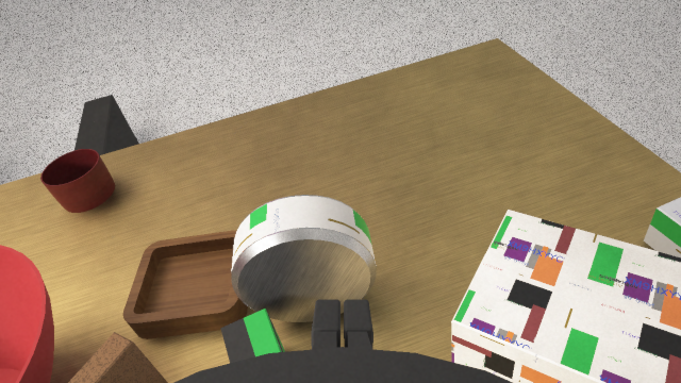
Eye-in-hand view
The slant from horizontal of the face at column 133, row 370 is 90°.
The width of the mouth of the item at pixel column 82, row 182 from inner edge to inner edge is 1.9 inches.
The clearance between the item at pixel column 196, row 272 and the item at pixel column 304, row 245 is 0.4 inches.
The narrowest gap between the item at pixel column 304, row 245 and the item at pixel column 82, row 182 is 7.7 inches.
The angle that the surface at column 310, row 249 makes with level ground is 90°.
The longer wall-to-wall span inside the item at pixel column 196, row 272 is 2.5 inches.
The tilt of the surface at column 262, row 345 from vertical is 90°.
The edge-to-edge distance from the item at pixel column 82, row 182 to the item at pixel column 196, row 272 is 4.2 inches.
